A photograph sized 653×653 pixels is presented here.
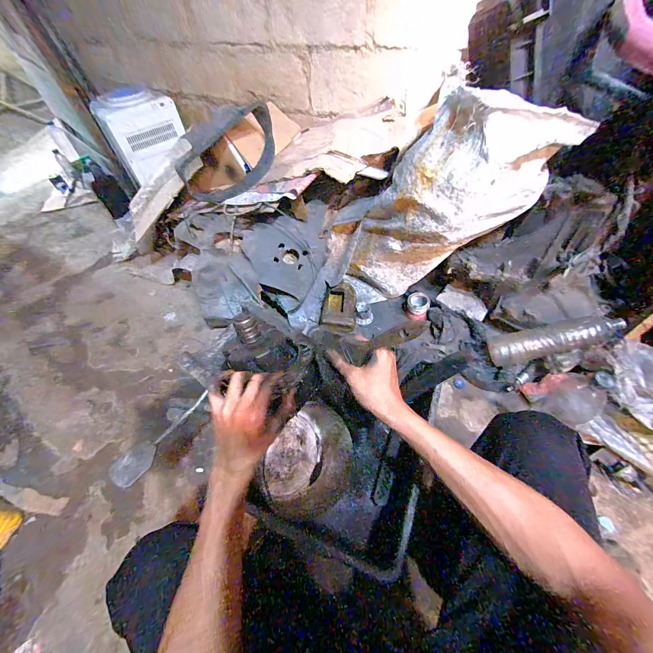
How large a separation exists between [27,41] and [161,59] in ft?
1.585

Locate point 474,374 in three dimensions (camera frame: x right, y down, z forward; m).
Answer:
(0.435, 0.143, 0.879)

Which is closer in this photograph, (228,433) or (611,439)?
(228,433)

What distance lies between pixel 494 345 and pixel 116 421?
1140 mm

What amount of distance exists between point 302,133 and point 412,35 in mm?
474

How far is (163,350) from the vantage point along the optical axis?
3.365 ft

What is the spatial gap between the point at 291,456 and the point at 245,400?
27.3 cm

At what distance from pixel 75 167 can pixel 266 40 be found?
1.496 m

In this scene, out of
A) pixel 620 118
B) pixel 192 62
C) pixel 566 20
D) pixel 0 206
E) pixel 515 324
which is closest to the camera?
pixel 566 20

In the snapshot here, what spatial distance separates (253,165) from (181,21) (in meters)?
0.695

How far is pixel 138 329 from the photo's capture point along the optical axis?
1.085m

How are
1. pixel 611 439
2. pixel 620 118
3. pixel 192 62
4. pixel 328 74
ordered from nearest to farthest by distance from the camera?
pixel 620 118, pixel 611 439, pixel 328 74, pixel 192 62

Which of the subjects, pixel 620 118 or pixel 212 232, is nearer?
pixel 620 118

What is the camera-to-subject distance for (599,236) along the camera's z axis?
70.6 centimetres

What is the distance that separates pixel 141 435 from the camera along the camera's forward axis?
0.843 m

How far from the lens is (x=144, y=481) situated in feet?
2.542

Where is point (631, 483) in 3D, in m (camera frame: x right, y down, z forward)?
(0.702, 0.361, 0.687)

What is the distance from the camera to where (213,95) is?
129.5cm

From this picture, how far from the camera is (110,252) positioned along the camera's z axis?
1.399 m

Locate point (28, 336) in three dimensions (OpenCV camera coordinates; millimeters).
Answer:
(-1129, 36, 1131)

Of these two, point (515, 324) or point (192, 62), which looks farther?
point (192, 62)

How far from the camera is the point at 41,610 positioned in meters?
0.632

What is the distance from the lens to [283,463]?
0.563m
